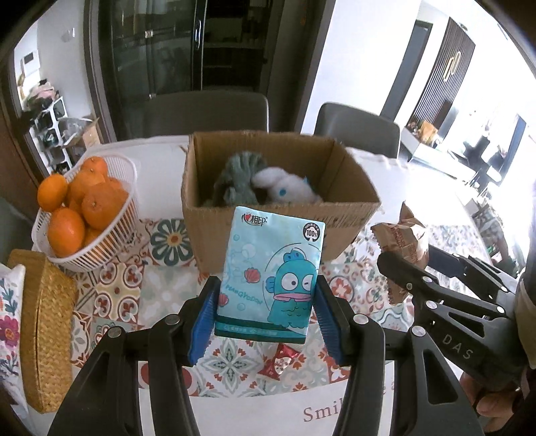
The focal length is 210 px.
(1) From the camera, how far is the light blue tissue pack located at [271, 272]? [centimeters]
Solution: 10.5 cm.
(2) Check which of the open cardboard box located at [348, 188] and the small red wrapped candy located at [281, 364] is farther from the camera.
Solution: The open cardboard box.
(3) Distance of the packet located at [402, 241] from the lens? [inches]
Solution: 5.0 in.
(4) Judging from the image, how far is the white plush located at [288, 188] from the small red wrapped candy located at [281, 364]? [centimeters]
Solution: 25.3 cm.
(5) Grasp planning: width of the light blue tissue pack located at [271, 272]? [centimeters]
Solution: 5.0 cm.
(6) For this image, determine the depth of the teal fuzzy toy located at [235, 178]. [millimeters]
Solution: 260 mm.
